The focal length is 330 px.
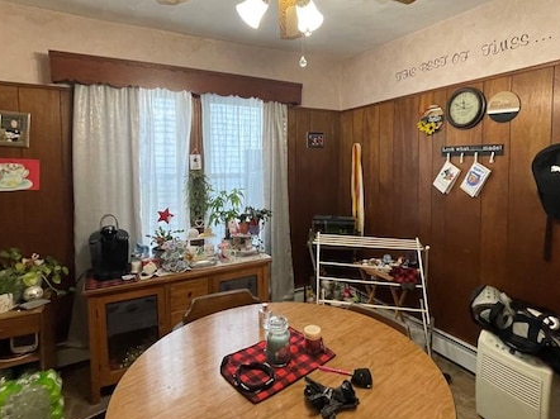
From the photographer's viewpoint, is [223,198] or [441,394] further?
[223,198]

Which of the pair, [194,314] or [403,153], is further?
[403,153]

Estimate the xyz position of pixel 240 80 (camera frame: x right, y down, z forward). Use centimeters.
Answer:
(-34, -113, 281)

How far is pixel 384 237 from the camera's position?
306 centimetres

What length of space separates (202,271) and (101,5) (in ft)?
6.30

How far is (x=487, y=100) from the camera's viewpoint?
2.10 meters

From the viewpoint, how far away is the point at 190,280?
2398 millimetres

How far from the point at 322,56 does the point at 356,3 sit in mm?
1182

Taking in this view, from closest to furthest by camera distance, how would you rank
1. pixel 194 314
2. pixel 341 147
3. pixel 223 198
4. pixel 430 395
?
1. pixel 430 395
2. pixel 194 314
3. pixel 223 198
4. pixel 341 147

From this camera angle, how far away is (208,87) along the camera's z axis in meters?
2.71

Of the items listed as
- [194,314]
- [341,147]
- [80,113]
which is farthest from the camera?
[341,147]

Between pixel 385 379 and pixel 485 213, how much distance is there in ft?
4.92

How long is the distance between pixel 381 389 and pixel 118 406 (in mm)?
863

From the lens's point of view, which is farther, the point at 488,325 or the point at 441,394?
the point at 488,325

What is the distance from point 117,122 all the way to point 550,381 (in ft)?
9.98

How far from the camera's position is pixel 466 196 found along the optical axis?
7.52 ft

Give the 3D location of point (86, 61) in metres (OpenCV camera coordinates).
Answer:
(-1.34, -1.04, 2.30)

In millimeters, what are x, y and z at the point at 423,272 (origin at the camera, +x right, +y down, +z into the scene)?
(1133, 483, 2618)

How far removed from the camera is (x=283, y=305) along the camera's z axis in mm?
1898

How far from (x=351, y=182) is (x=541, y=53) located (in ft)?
5.93

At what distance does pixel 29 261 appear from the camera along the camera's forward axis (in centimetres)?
222

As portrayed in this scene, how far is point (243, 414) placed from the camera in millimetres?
1100

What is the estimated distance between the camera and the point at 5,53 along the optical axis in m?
2.18
